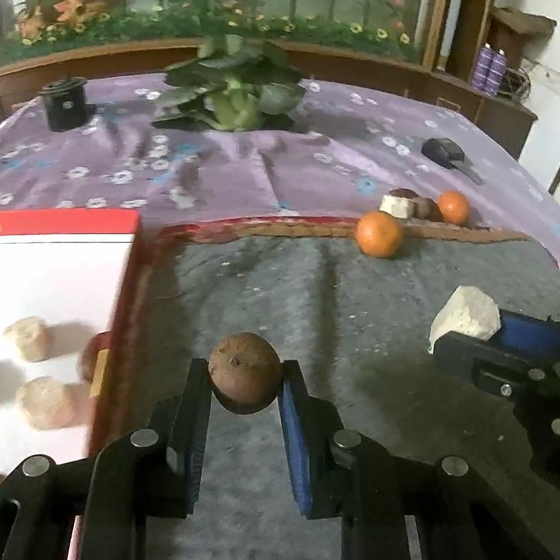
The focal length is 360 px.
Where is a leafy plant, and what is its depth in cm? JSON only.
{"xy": [236, 92], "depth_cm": 35.8}
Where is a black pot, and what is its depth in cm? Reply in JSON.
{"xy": [65, 104], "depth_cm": 38.4}
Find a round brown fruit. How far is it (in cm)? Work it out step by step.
Pixel: (245, 380)
Edges: (232, 334), (259, 411)
Apparent span = sqrt((259 - 232)^2 + (411 - 334)^2) = 82 px
True span: about 2.5 cm
Depth = focal length * true span / apparent span = 360 * 2.5 / 82 = 11.0 cm
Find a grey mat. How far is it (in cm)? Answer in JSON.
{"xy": [363, 314], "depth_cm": 21.5}
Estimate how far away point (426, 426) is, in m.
0.163
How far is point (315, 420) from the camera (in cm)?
8.6
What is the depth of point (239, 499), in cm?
13.6
